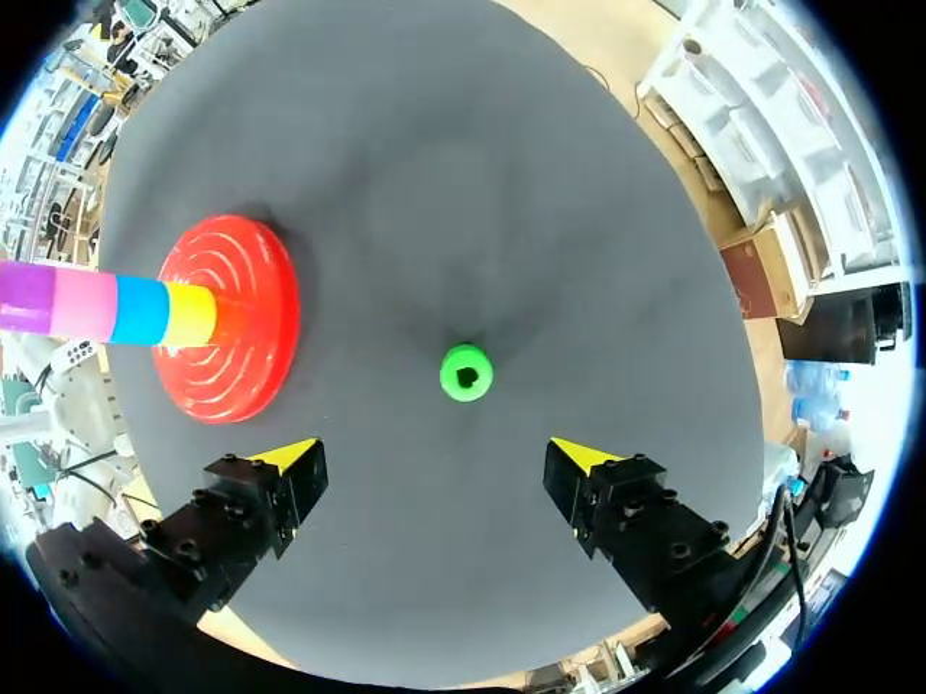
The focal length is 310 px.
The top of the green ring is 5.3 centimetres above the tabletop.
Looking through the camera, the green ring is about 14.8 centimetres away.
